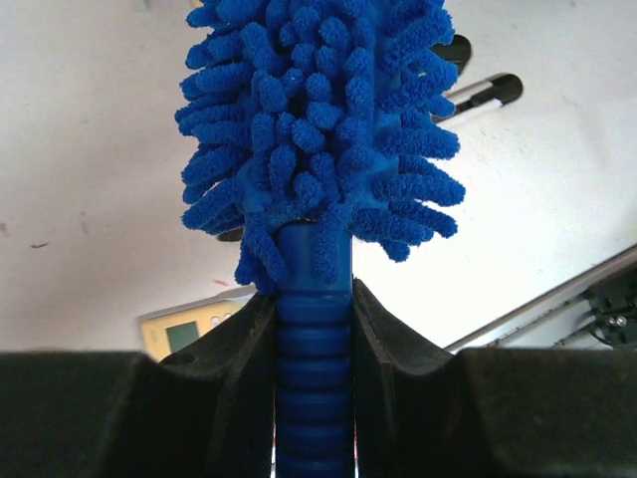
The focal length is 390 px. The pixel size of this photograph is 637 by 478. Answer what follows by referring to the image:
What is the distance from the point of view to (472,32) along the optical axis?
0.38m

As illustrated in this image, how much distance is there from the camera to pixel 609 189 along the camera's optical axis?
0.39 metres

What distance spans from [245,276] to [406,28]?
0.09 metres

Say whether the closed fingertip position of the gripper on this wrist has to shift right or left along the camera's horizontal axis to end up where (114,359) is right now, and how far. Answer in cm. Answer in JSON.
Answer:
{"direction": "left", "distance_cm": 1.6}

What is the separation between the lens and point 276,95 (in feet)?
0.36

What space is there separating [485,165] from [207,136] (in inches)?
12.37

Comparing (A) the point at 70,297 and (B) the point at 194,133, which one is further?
(A) the point at 70,297

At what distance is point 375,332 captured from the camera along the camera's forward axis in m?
0.09

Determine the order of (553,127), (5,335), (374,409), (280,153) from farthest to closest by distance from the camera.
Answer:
(553,127) > (5,335) > (280,153) > (374,409)

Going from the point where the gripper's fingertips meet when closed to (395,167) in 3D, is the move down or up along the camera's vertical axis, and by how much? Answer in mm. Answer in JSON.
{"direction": "up", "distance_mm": 39}

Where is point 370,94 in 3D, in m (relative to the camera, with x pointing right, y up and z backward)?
(0.014, 0.039, -0.106)

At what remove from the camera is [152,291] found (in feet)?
1.01

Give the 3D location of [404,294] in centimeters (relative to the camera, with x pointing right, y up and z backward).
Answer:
(7.5, -4.9, -34.3)

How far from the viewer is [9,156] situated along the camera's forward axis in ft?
0.98

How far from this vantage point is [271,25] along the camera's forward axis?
0.12 m

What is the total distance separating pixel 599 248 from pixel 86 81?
490 mm

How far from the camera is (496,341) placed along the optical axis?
0.36 meters

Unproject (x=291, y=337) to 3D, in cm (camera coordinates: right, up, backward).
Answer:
(-0.8, -2.9, -11.4)

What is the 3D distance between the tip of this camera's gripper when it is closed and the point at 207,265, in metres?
0.19

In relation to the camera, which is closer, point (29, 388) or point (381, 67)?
point (29, 388)

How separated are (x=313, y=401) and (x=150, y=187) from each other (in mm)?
259

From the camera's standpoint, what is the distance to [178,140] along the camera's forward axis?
0.32 meters

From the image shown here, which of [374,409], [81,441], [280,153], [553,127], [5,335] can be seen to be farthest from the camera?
[553,127]

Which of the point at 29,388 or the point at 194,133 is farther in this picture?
the point at 194,133

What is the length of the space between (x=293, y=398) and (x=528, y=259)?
1.078ft

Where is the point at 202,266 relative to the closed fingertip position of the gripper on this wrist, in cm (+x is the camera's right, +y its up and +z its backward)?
(-9.2, -0.5, -16.6)

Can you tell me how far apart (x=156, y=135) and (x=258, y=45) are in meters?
0.23
